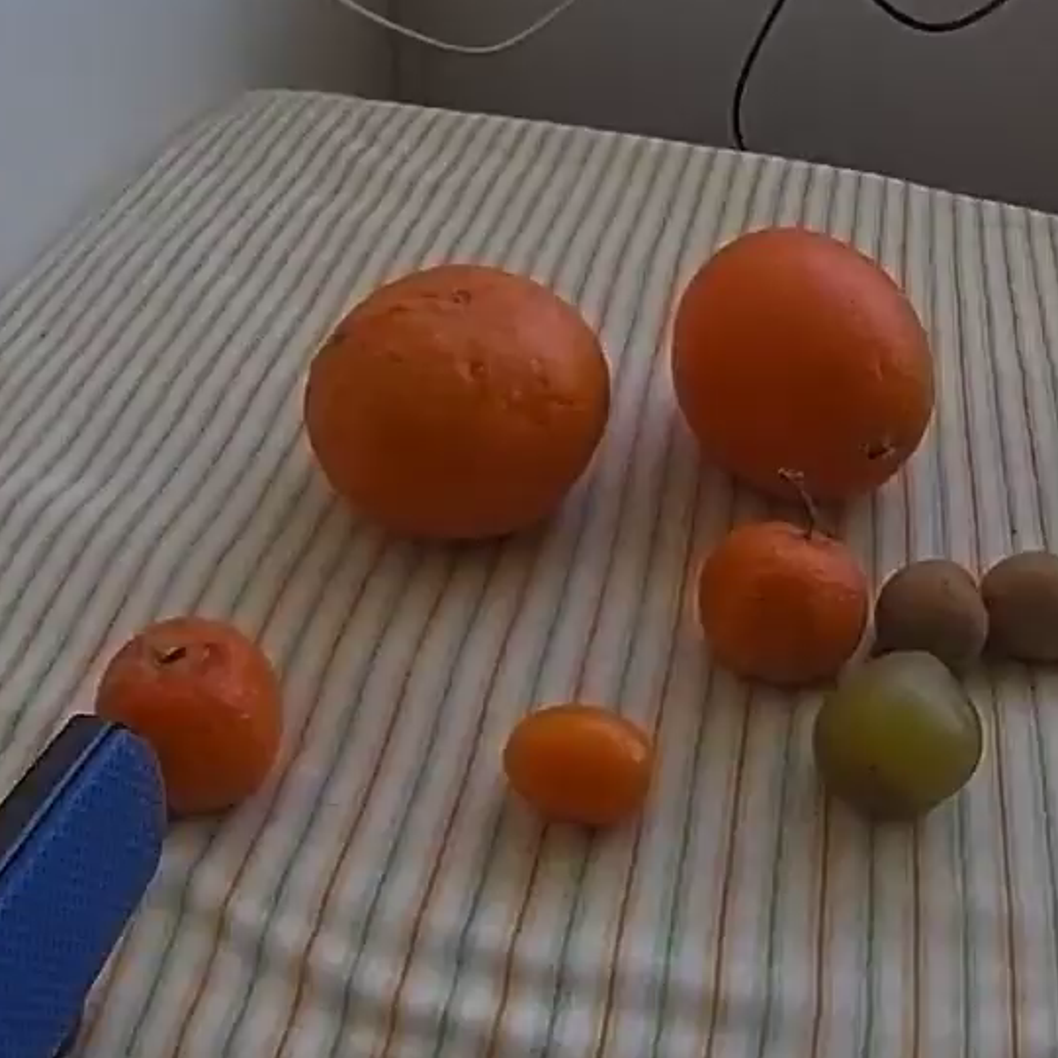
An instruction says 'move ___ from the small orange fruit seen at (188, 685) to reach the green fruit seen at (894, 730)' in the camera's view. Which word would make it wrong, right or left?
left

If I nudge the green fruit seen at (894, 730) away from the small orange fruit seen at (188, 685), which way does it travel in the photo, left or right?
right

